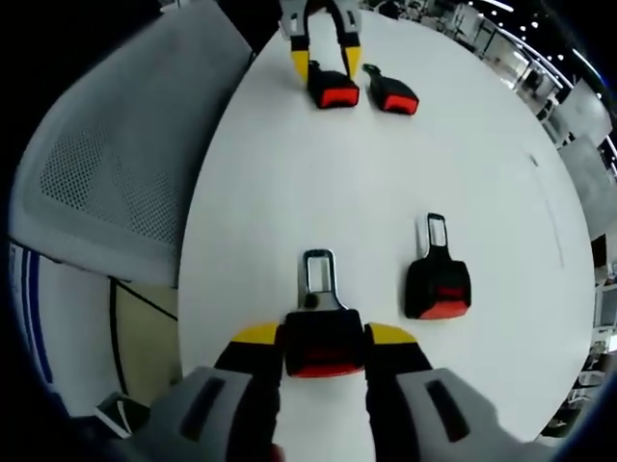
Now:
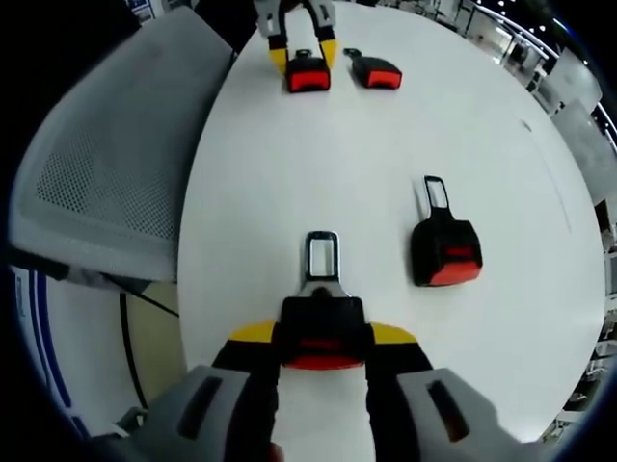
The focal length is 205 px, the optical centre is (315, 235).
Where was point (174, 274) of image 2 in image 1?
[175, 280]
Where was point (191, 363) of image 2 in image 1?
[187, 363]
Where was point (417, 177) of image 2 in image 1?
[421, 213]
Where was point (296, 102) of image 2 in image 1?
[313, 118]
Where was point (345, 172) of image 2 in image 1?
[353, 200]
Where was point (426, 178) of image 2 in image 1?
[429, 215]
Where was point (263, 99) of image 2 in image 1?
[279, 109]
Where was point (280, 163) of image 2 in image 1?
[290, 182]
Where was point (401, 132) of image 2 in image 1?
[412, 163]
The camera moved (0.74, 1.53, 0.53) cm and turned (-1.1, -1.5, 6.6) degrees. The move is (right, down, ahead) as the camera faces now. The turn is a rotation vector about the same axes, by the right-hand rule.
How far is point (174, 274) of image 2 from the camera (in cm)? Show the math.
Match in image 1: (175, 280)
Lens distortion: too large to triangulate
Depth by eye: about 14.7 cm
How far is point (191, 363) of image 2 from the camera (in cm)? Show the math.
Match in image 1: (187, 363)
Lens distortion: too large to triangulate
Depth by eye: about 11.5 cm
